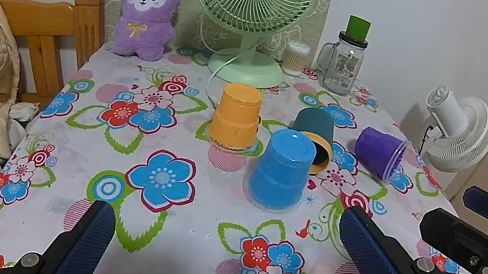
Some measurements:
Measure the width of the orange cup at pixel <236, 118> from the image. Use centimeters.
around 6 centimeters
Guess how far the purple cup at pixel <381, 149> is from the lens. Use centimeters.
around 36 centimeters
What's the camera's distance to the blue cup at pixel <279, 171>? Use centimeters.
around 28 centimeters
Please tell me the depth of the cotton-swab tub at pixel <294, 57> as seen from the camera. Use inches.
around 25 inches
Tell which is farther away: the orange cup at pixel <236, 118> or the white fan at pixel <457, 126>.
the white fan
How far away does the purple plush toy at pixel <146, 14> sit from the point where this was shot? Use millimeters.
around 523 millimeters
